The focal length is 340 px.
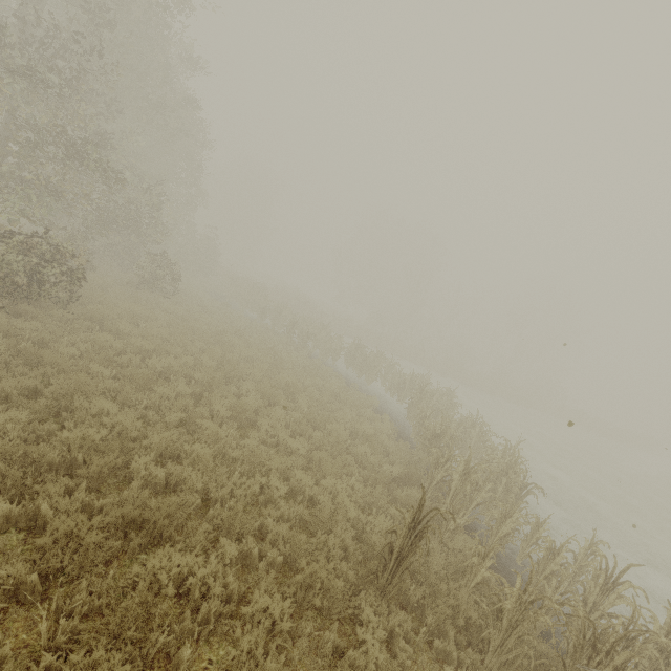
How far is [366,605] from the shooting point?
473 centimetres

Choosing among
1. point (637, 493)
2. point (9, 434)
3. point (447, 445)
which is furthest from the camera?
point (637, 493)

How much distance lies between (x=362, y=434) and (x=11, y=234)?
11.5 meters

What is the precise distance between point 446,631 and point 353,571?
5.22 ft

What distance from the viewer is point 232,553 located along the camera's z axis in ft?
15.3

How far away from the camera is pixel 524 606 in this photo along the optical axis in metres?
4.76

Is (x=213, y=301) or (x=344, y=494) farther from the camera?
(x=213, y=301)

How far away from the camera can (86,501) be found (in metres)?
4.65

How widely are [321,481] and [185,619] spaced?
358 centimetres

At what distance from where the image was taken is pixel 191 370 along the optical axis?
10203 millimetres

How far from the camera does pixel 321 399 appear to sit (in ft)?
40.1

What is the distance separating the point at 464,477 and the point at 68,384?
8594 mm

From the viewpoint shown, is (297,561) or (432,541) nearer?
(297,561)

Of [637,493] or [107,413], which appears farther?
[637,493]

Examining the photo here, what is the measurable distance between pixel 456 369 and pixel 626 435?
23396 mm

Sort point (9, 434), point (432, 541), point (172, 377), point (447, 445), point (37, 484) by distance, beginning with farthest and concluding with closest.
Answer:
1. point (447, 445)
2. point (172, 377)
3. point (432, 541)
4. point (9, 434)
5. point (37, 484)

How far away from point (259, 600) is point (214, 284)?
89.6ft

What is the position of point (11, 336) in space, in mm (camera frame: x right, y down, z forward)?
(-7681, 12, 7941)

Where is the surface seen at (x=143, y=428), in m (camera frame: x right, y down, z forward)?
(-3.68, 1.77, 6.41)
